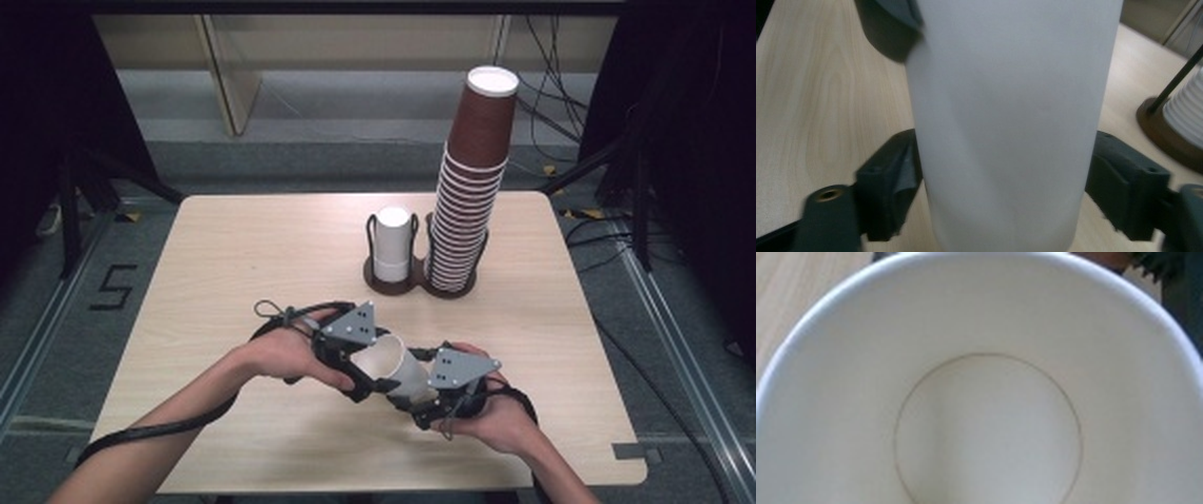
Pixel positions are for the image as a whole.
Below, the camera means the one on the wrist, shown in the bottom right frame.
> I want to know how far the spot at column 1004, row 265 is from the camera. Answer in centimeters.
8.1 centimeters.
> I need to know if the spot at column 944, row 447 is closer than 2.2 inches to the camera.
No.
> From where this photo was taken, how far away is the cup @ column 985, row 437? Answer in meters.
0.116 meters.
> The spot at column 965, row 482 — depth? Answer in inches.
4.7 inches.
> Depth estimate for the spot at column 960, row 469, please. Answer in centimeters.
11.8 centimeters.
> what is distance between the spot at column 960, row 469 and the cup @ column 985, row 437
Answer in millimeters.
9 millimeters.
